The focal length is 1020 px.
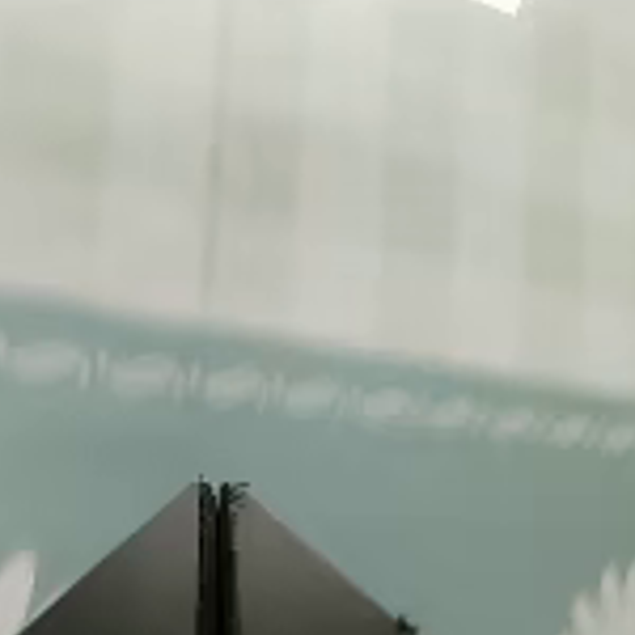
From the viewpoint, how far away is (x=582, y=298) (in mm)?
460

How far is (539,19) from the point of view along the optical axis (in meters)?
0.455

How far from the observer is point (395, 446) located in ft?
1.281

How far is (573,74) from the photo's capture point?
0.467m

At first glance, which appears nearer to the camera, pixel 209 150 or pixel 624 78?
pixel 209 150

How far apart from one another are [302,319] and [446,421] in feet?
0.259

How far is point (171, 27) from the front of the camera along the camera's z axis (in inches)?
13.49

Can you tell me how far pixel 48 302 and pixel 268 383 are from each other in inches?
3.38

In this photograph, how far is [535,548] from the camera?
1.412 feet

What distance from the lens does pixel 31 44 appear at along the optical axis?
31.2 centimetres

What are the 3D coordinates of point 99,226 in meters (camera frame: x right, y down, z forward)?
(-0.070, -0.029, 0.323)

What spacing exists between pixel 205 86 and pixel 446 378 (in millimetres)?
149

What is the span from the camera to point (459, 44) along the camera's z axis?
0.423m

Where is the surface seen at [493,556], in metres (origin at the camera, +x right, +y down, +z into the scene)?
(0.071, 0.097, 0.415)

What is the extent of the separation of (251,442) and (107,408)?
5.6cm

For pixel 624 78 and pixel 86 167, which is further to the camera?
pixel 624 78

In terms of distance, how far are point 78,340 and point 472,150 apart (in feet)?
0.627

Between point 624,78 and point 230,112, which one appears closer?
point 230,112

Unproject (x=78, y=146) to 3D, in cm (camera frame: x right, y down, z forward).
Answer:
(-7.6, -5.5, 32.0)

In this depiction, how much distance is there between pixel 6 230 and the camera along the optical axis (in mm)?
304

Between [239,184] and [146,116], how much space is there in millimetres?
41
